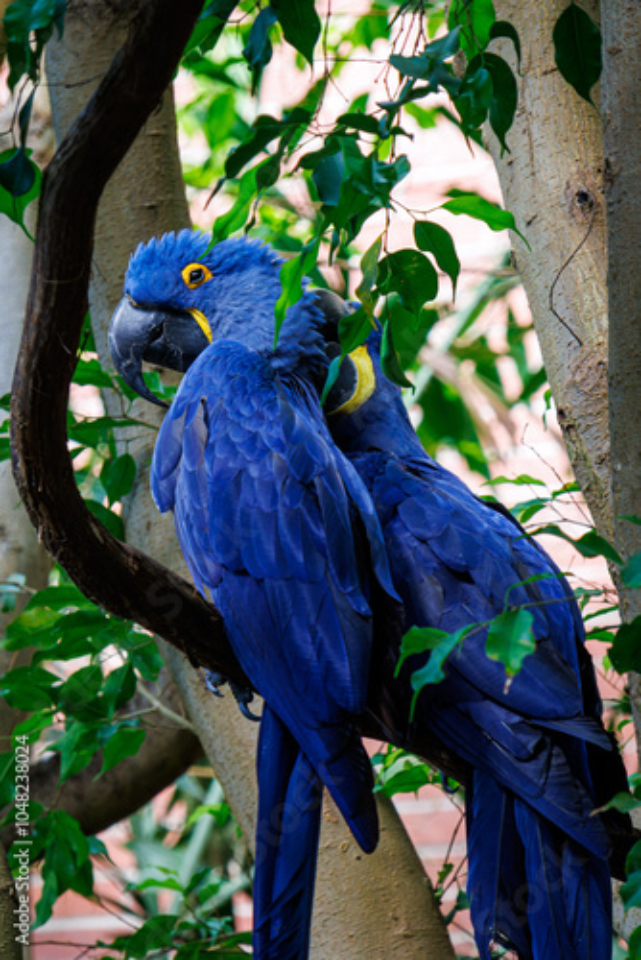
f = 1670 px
Estimate how far from the lens the green leaf at (62,861) is. (in cm) Return JSON.

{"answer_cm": 119.2}

How far off is the spot at pixel (60,204) from whoever took this picture (cm)? Return JSON.

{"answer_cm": 84.9}

Camera-to-spot at pixel (578,325) range (cm)? Return JSON.

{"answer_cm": 113.4}

Depth reading at the spot at pixel (311,749) (cm)? Return JSON.

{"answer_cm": 98.2}

Distance of the spot at pixel (586,346) from the lens (cm)? Return JSON.

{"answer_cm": 112.7}

